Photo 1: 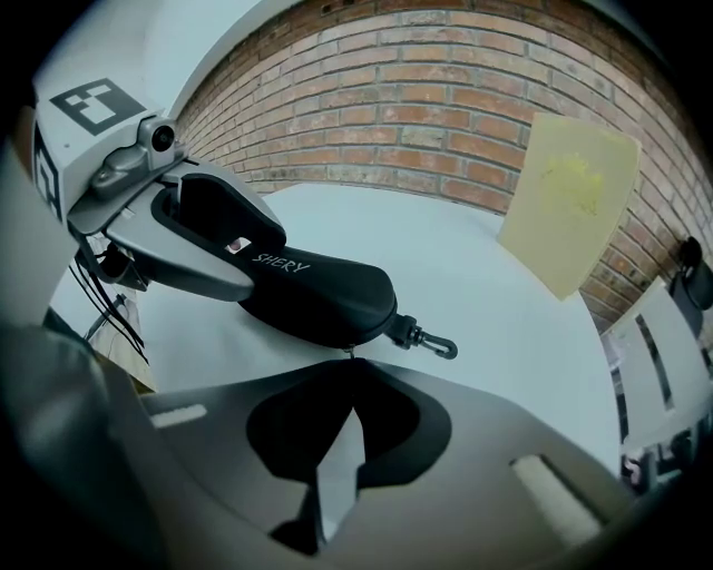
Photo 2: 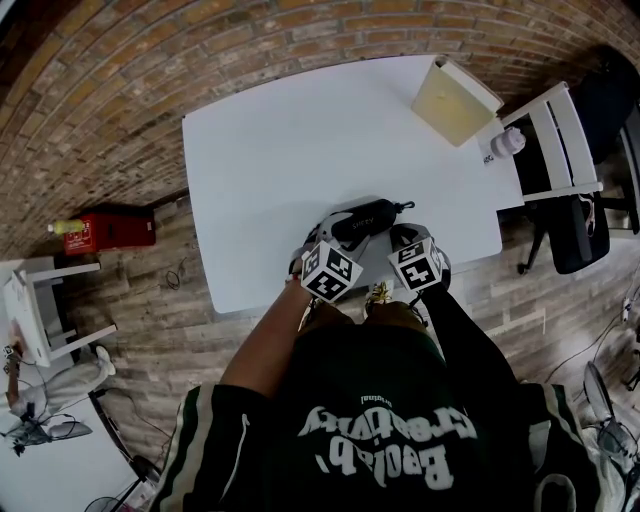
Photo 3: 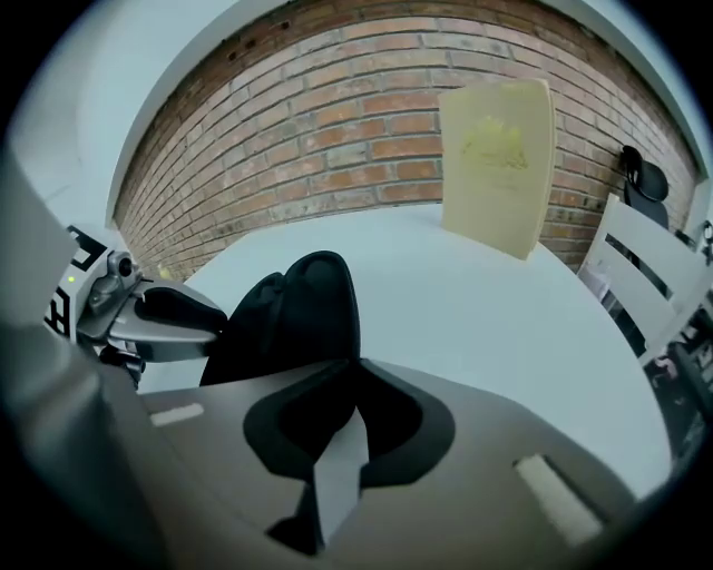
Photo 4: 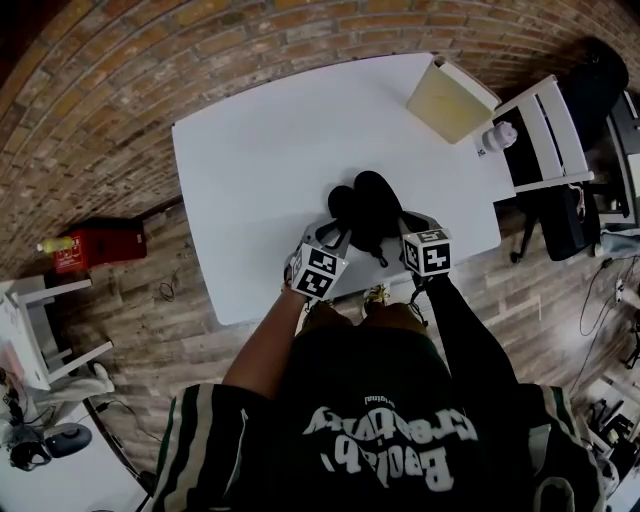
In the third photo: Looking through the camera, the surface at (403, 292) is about 7.1 inches away.
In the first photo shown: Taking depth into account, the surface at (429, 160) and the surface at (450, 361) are 18.4 inches apart.
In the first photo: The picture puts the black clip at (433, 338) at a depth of 5.2 inches.
